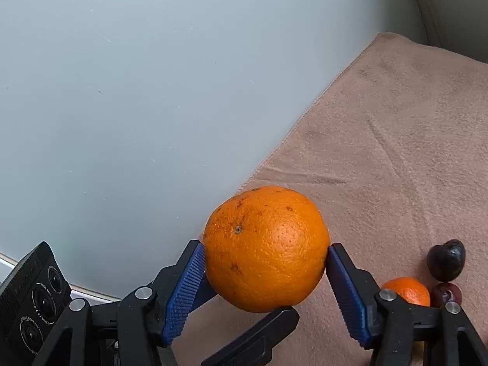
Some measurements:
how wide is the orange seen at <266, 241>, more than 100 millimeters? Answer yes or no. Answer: no
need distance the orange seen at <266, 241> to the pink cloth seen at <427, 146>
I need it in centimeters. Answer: roughly 15.3 centimeters
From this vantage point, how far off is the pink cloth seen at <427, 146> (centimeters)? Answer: The pink cloth seen at <427, 146> sits about 16.0 centimeters away.
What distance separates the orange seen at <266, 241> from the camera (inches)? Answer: 4.2 inches, roughly.
